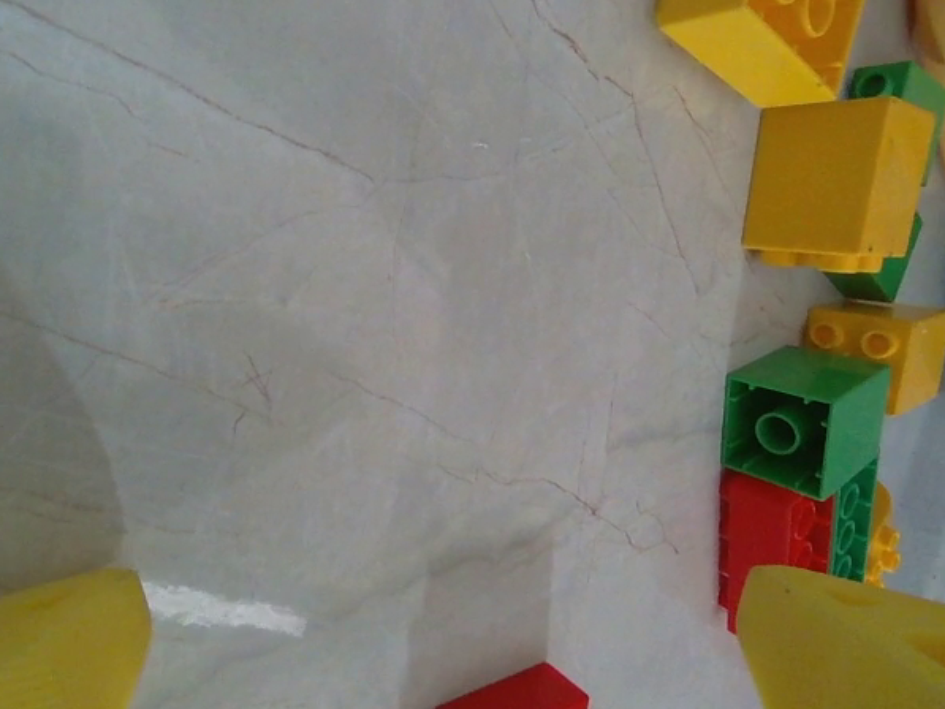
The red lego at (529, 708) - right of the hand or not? yes
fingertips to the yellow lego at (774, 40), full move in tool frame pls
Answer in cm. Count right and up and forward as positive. (+7.0, +7.7, +7.7)
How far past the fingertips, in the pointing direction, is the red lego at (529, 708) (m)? 0.030
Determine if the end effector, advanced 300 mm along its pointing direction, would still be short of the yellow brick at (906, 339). no
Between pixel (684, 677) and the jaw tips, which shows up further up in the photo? the jaw tips
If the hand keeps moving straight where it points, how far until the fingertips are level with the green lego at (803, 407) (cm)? 9.0
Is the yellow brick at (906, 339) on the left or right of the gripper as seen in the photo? right
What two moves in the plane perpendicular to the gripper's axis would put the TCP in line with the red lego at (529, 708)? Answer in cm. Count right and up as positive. (+2.2, -6.7)
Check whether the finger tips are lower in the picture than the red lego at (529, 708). no
